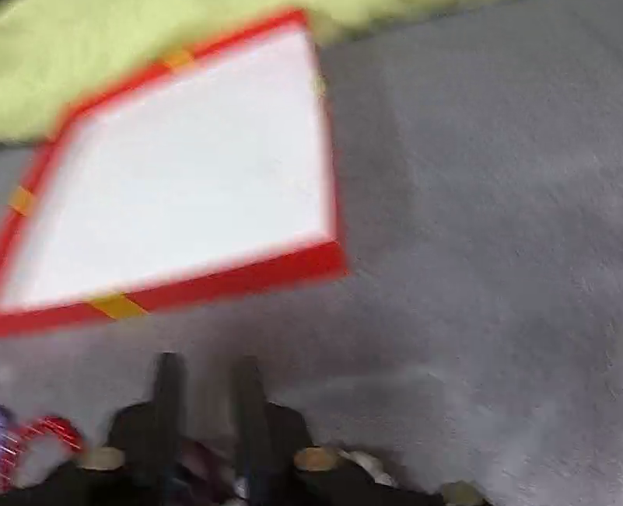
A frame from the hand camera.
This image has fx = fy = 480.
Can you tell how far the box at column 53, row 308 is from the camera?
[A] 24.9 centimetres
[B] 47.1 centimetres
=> [A]
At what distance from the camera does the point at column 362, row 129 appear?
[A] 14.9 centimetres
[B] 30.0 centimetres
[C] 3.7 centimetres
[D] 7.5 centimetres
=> [B]
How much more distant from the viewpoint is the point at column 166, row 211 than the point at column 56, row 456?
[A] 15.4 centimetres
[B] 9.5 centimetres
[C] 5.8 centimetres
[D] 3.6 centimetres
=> [B]
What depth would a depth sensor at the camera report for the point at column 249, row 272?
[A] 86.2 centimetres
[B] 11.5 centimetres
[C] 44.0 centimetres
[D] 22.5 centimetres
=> [D]
